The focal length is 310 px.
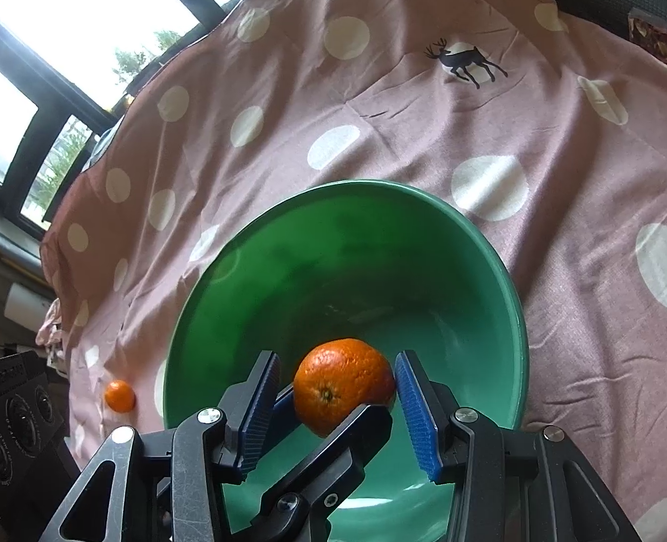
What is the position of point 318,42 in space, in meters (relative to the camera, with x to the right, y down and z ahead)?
(-0.024, -0.333, 0.357)

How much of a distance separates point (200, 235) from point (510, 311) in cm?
39.2

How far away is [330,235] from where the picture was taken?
208mm

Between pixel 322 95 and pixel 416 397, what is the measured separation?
0.407 metres

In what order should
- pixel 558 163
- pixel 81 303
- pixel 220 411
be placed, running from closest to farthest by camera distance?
pixel 220 411
pixel 558 163
pixel 81 303

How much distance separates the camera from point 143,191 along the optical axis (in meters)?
0.491

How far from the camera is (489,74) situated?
26.4 cm

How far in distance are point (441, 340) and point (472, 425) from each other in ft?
0.343

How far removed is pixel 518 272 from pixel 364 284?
107 millimetres

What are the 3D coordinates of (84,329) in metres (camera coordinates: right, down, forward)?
(-0.591, 0.133, 0.539)

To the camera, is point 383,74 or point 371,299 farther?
point 383,74

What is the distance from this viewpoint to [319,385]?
104 millimetres

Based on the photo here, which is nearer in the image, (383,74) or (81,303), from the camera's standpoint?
(383,74)

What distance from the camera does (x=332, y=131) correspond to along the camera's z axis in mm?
342

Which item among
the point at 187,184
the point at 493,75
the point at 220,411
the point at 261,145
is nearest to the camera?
the point at 220,411

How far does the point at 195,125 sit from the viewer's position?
0.443 m

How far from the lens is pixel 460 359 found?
0.155 meters

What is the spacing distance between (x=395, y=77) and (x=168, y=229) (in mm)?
402

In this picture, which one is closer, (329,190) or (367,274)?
(329,190)

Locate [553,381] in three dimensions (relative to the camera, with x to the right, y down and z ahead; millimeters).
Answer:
(123, 61, 131)

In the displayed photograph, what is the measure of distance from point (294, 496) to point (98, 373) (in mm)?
546

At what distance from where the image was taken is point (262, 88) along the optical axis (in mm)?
405

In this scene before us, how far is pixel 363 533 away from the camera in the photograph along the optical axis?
0.383 feet
